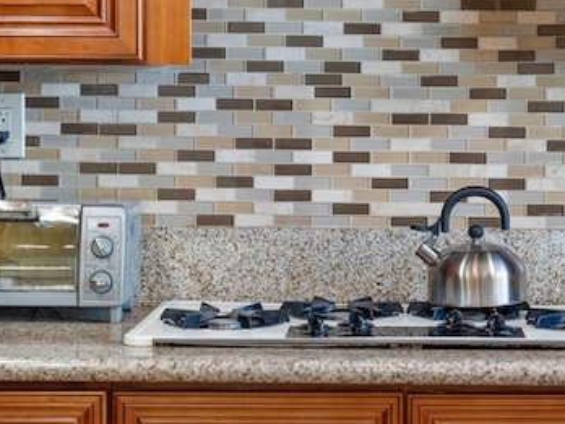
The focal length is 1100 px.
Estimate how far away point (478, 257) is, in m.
2.004
